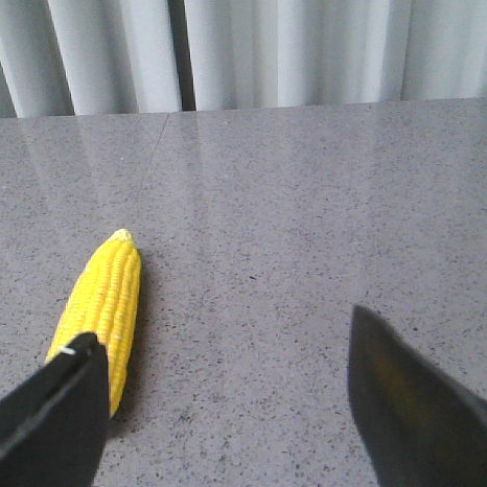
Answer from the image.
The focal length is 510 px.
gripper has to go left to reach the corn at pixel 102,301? Yes.
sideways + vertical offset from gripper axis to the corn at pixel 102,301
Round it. Left by 0.08 meters / down by 0.10 meters.
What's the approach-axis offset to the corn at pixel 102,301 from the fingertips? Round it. Roughly 0.20 meters.
